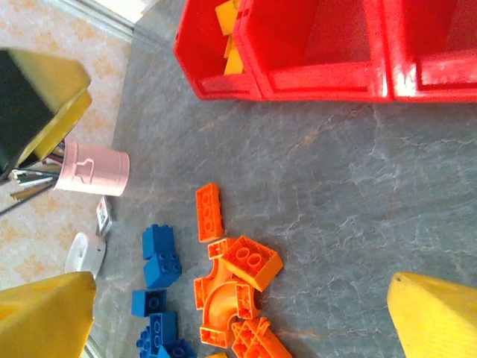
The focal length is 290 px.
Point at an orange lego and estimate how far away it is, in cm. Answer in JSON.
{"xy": [249, 260], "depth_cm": 26.3}
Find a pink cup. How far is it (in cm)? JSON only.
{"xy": [93, 169], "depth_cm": 50.7}
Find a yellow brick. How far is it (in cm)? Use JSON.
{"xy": [226, 11], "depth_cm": 33.6}
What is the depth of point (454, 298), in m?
0.072
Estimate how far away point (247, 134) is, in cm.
33.3
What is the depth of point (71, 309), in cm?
8.1
